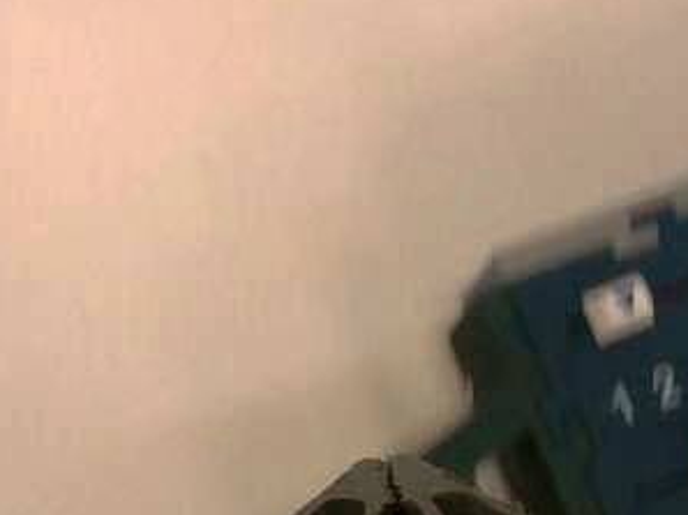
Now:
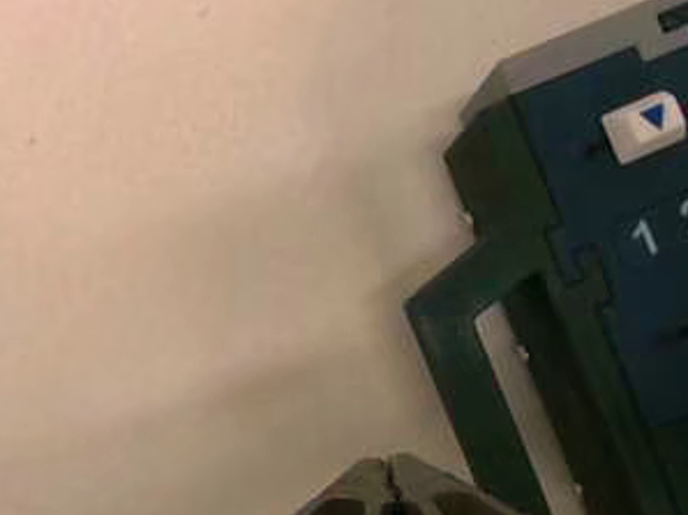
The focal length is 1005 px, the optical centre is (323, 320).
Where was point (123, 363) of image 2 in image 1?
out of view
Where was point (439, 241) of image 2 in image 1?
[442, 409]
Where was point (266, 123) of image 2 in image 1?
[289, 304]
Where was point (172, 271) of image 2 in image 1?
[199, 433]
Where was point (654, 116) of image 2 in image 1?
[626, 304]
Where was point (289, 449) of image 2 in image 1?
out of view
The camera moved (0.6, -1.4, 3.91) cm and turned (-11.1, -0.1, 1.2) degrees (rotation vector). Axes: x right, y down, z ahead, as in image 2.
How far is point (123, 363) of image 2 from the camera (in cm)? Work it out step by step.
In image 1: out of view, so can't triangulate
Depth: about 36.1 cm
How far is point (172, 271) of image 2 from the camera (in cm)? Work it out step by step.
In image 1: (199, 433)
Lens distortion: small
Corrected for the turn = (199, 433) rotated by (11.1, 0.1, -1.2) degrees = (202, 240)
Parallax in y = 240 - 271 = -31 px
Pixels from centre = 240 - 320 = -80 px
Depth = (focal length * move down - pixels from centre * move ahead) / parallax = (1005 * (-1.4) - (-80) * 3.91) / (-31) = (-1407 - (-312.8)) / (-31) = -1094.2 / (-31) = 35.3 cm
